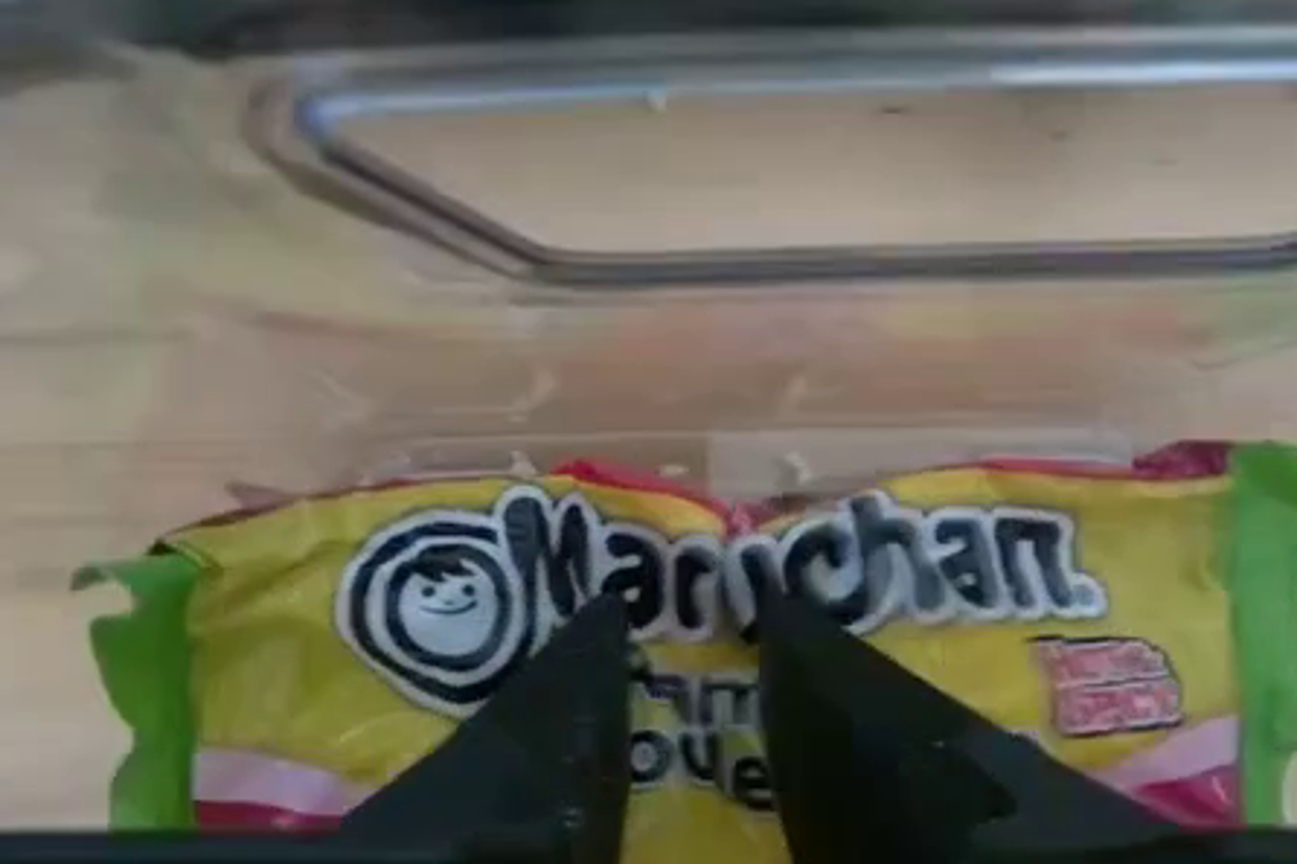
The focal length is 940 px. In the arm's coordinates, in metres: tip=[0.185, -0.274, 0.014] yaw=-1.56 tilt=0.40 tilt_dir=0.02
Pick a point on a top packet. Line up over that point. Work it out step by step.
Top packet: pixel (940, 594)
Going straight down, the gripper lands at: (703, 628)
Gap right in the picture ~ 0.026 m
Gap up in the picture ~ 0.004 m
Picture right, in the arm's axes = (cos(yaw), sin(yaw)) = (cos(-1.56), sin(-1.56)) = (0.011, -1.000)
Picture up, in the arm's axes = (-sin(yaw), cos(yaw)) = (1.000, 0.011)
Move = gap right * picture right + gap up * picture up = 0.026 * (0.011, -1.000) + 0.004 * (1.000, 0.011) = (0.004, -0.026) m
Goal = tip + move = (0.185, -0.274) + (0.004, -0.026) = (0.189, -0.300) m
Length of the move = sqrt(0.004**2 + (-0.026)**2) = 0.026 m
Already lined up (within 0.02 m)? 0.026 >= 0.02, so no
